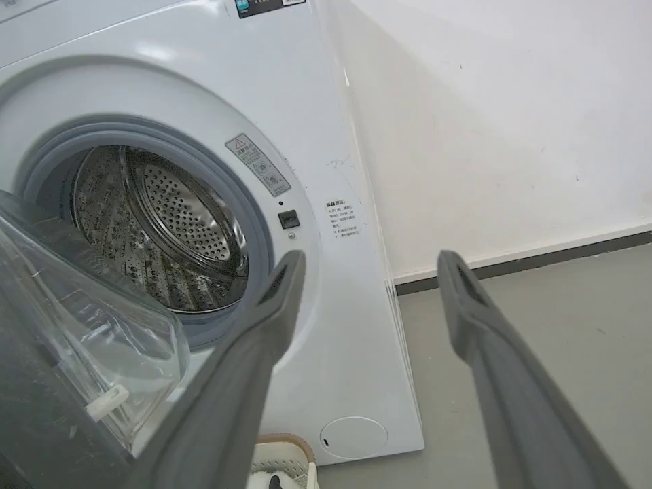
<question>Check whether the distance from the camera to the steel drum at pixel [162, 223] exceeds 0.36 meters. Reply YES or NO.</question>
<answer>YES</answer>
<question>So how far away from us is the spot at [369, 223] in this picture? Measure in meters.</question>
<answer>0.388</answer>
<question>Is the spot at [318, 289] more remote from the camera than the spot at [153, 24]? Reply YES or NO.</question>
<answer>YES</answer>
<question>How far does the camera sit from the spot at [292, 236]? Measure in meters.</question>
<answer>0.422</answer>
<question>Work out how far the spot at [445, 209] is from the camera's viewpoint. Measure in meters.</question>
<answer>0.852</answer>
